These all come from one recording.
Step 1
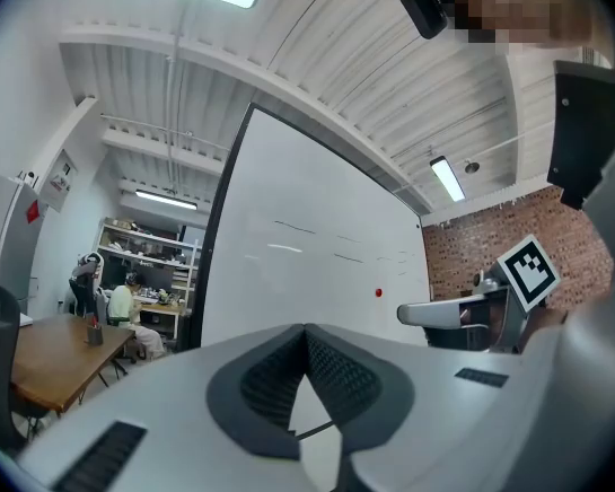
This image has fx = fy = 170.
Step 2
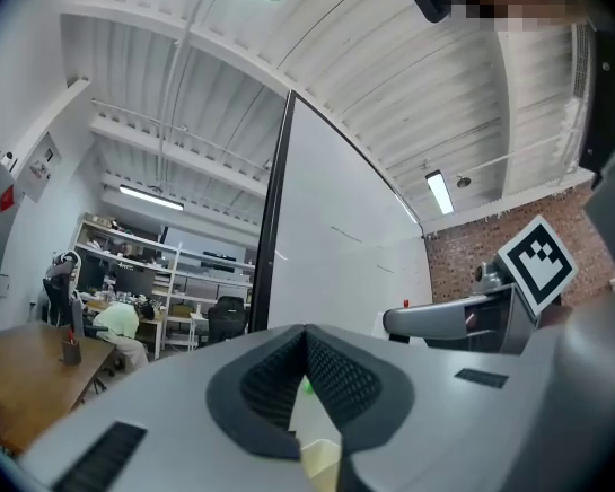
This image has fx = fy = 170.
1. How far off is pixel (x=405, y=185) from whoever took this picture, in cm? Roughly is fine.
283
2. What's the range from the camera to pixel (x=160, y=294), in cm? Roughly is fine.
272
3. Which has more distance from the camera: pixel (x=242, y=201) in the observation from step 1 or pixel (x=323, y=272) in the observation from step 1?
pixel (x=323, y=272) in the observation from step 1
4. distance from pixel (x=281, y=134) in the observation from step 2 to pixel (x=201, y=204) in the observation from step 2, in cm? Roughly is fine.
446
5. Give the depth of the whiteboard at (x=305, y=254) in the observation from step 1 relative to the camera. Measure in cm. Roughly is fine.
47
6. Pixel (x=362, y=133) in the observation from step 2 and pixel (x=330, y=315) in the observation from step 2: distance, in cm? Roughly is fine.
234
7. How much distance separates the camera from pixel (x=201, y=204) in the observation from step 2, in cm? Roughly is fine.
383
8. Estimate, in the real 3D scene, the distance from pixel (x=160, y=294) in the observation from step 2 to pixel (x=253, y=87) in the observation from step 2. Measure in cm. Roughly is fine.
382
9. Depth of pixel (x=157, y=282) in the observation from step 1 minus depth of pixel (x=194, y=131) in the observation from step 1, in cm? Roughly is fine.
78
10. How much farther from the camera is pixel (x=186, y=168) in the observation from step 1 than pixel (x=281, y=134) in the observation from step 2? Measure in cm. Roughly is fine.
237
